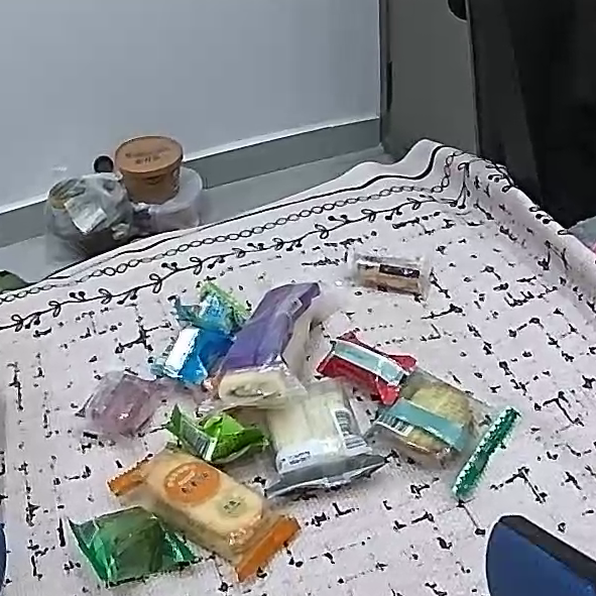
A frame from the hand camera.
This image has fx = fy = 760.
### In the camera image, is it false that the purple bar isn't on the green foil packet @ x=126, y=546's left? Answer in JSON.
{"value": "no"}

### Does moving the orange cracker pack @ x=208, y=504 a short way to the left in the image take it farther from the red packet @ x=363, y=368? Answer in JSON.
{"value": "yes"}

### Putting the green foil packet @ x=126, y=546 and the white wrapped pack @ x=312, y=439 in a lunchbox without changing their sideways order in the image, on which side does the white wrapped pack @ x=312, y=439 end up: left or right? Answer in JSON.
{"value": "right"}

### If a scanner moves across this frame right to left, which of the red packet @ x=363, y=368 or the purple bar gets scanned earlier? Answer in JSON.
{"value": "the red packet"}

